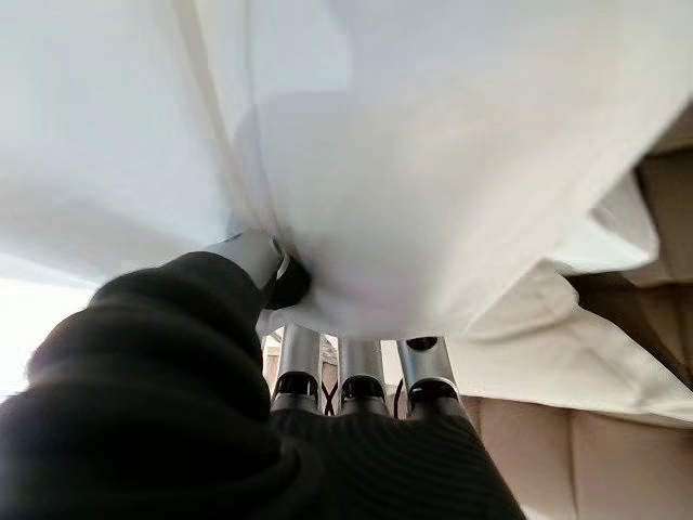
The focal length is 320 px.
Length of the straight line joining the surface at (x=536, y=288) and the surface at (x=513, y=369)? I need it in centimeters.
13.9cm

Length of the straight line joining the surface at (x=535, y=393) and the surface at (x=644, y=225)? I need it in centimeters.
28.0cm

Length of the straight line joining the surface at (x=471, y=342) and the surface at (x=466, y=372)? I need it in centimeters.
5.1cm

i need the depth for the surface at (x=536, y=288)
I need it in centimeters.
44.8cm

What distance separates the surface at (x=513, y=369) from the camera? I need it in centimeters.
50.0cm

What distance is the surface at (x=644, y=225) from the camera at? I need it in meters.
0.383m

